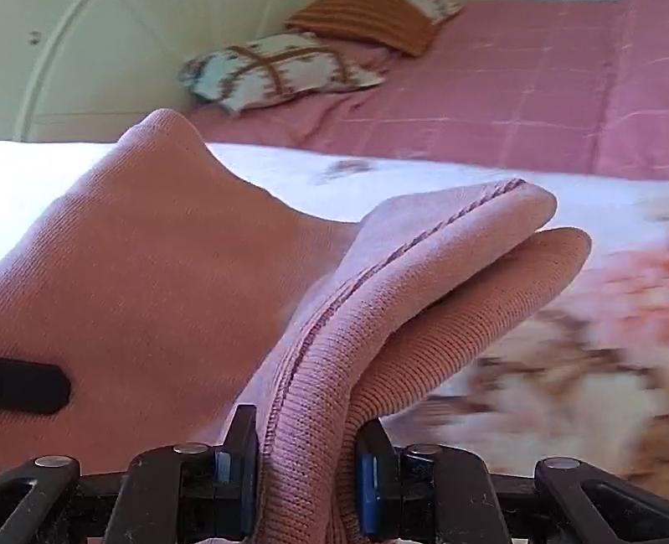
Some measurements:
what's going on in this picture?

a black gripper is holding a folded piece of pink ribbed fabric over a white floral surface, with cushions and pink bedding in the background.

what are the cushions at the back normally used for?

resting or leaning on, and decoration

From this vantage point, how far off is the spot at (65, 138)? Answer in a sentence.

It's about 112.7 cm away.

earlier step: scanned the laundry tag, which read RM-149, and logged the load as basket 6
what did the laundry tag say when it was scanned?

the laundry tag read RM-149.

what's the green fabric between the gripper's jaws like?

the fabric between the jaws is actually pink, not green, and it has a ribbed knit texture.

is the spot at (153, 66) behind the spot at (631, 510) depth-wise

Yes

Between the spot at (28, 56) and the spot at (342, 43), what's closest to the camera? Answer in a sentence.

That's the spot at (28, 56).

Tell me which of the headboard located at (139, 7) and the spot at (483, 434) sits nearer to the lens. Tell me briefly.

Going with the spot at (483, 434).

